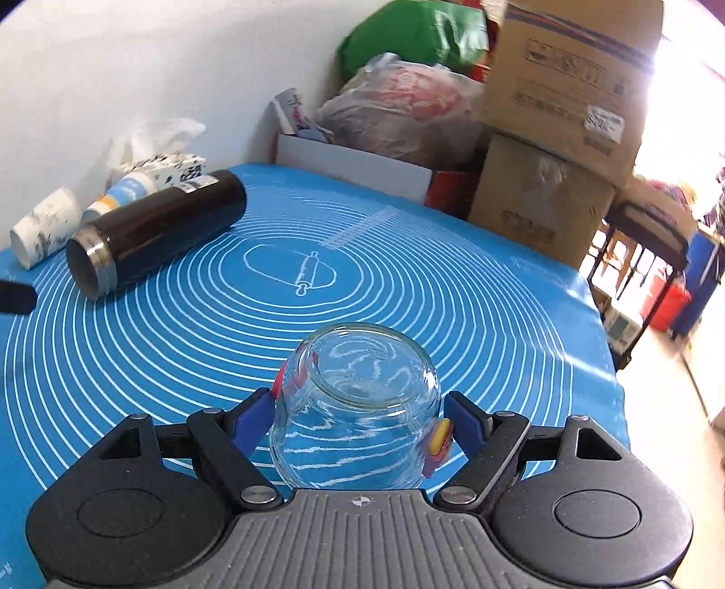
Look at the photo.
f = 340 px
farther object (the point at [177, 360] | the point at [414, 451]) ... The point at [177, 360]
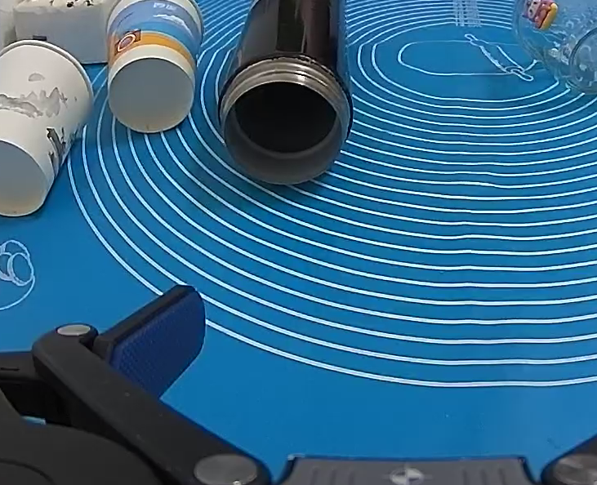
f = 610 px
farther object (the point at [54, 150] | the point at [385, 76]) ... The point at [385, 76]
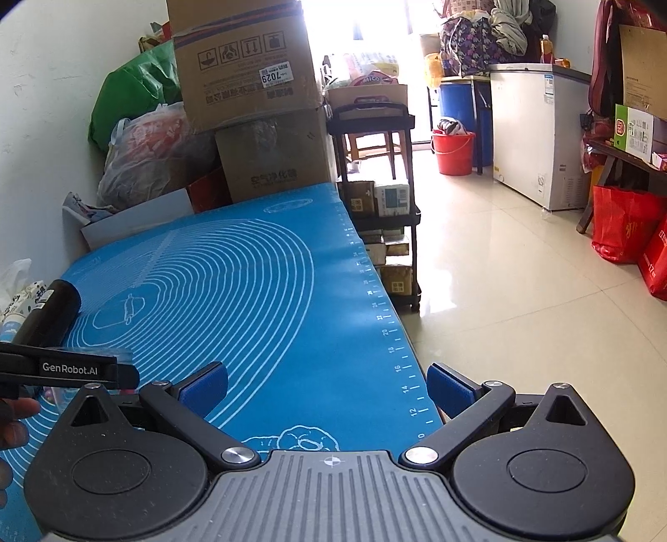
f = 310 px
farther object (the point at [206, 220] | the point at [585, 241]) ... The point at [585, 241]
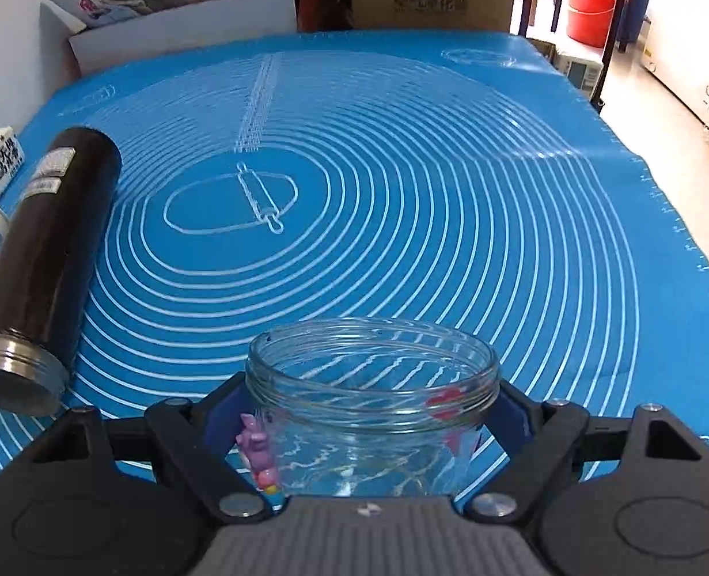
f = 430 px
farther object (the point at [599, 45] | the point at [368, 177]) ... The point at [599, 45]
